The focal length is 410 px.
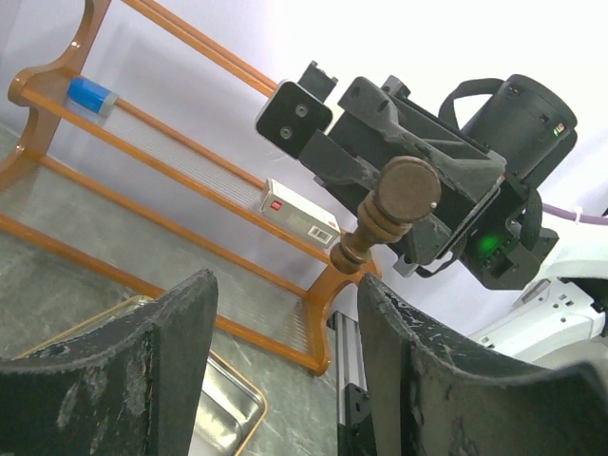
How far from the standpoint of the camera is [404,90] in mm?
250

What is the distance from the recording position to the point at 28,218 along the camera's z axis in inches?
19.71

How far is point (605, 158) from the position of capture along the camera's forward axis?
2.298 ft

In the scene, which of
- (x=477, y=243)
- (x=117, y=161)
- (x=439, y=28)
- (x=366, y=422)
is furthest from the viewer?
(x=117, y=161)

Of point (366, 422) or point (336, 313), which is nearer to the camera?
point (366, 422)

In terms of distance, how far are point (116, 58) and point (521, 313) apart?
26.87 inches

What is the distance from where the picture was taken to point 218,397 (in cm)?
44.7

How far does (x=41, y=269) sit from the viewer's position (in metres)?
0.46

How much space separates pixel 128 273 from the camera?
1.683 feet

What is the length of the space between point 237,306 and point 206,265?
8.9 cm

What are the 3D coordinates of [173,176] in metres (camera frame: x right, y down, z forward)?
(-0.155, -0.061, 0.486)

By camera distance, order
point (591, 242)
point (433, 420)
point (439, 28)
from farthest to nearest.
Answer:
point (439, 28) → point (591, 242) → point (433, 420)

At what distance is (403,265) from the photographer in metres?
0.22

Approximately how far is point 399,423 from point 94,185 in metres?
0.65

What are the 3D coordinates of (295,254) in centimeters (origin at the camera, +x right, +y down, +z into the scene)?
(-1.4, 4.7, 73.9)

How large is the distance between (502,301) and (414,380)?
0.80 metres

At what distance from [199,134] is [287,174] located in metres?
0.16

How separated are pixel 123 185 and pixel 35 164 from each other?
0.14 meters

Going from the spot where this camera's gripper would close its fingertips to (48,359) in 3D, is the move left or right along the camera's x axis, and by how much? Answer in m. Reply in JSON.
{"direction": "left", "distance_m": 0.037}

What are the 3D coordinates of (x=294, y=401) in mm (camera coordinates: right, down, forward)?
(-13, 224, 527)

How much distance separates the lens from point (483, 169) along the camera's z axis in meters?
0.18

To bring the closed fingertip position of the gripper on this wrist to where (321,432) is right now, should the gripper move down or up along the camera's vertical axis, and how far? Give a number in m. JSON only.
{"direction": "down", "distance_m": 0.238}

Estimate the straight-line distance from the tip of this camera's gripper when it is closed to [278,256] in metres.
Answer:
0.59

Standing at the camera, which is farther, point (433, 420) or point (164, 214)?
point (164, 214)

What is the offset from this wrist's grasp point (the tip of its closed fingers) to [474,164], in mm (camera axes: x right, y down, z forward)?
(78, -45, 24)

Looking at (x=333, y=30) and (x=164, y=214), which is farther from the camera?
(x=164, y=214)

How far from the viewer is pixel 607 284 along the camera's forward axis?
454 millimetres
